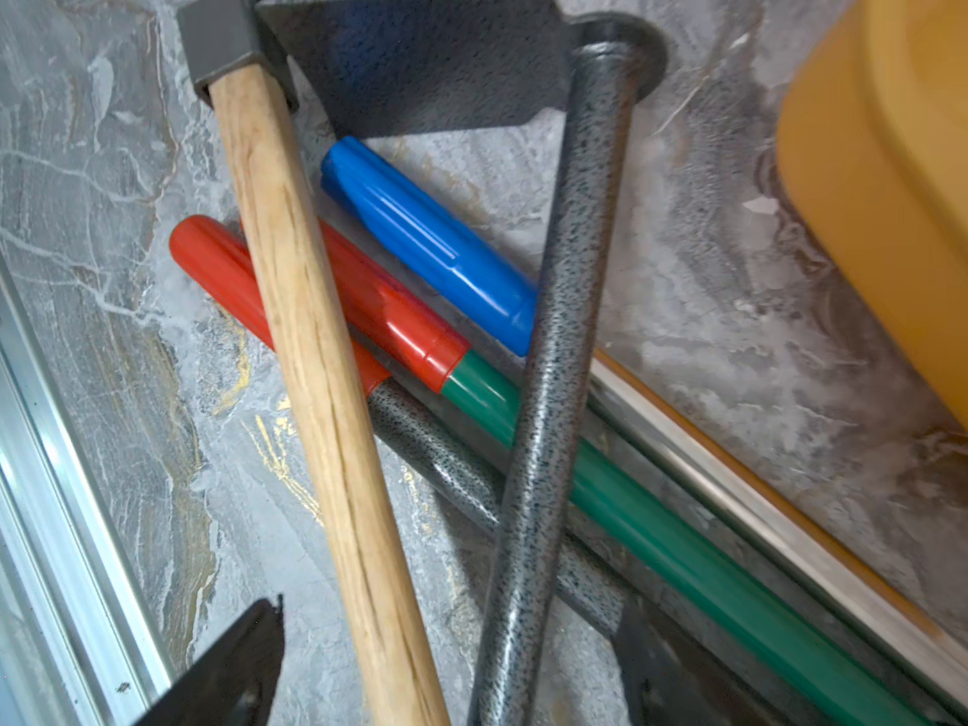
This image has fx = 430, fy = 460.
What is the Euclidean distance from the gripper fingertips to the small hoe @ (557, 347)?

About 8.3 centimeters.

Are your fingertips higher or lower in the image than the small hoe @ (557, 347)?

Lower.

